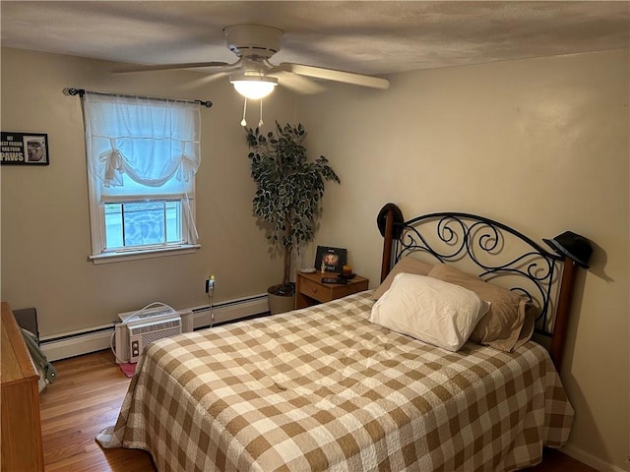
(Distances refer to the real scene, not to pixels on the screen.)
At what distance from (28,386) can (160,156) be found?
2.21 m

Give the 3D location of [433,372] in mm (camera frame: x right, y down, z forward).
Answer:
(574, 659, 2227)

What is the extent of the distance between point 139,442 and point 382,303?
1566mm

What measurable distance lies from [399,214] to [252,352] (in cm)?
163

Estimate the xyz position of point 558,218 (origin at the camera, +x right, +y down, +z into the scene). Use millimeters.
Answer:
(1386, -98, 2619)

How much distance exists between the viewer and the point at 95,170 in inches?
134

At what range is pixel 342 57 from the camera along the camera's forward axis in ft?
8.89

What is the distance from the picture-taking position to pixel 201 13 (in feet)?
6.01

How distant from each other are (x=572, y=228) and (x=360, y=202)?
167cm

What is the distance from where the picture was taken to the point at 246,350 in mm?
2422

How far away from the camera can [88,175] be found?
3.41 m

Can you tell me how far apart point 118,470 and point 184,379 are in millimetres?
765

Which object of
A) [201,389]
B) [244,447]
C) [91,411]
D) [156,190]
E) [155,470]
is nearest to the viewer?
[244,447]

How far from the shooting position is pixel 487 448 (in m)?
2.20

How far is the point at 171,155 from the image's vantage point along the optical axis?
3.72 metres

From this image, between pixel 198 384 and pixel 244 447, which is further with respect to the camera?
pixel 198 384

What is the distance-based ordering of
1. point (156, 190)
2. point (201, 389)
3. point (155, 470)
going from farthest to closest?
point (156, 190), point (155, 470), point (201, 389)

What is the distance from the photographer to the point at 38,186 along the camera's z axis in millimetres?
3244

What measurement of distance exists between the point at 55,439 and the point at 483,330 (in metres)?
2.49

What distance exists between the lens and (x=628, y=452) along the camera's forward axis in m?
2.46

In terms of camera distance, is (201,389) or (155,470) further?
(155,470)

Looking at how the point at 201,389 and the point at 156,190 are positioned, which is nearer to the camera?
the point at 201,389

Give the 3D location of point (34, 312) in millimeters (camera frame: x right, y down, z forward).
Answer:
(-1968, 536, 3234)
